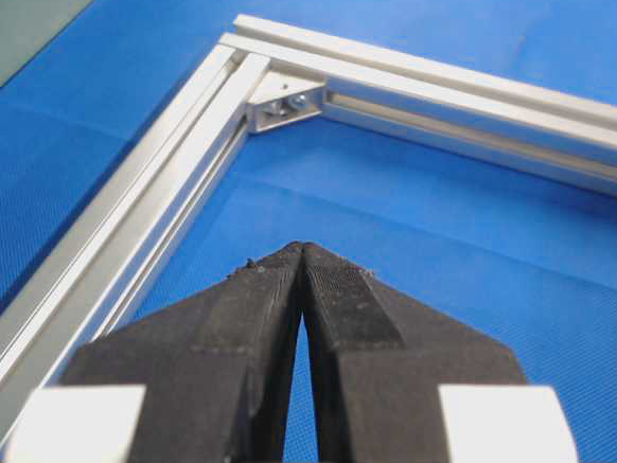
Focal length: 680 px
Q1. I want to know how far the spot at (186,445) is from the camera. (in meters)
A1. I'd estimate 0.062 m.

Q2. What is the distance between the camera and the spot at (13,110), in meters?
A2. About 0.332 m from the camera.

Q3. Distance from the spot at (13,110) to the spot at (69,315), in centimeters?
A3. It comes to 14.7 cm.

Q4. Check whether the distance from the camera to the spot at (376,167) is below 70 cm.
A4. yes

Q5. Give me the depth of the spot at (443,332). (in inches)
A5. Roughly 3.4 in from the viewpoint.

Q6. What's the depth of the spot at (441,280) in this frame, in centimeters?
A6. The depth is 27.1 cm.

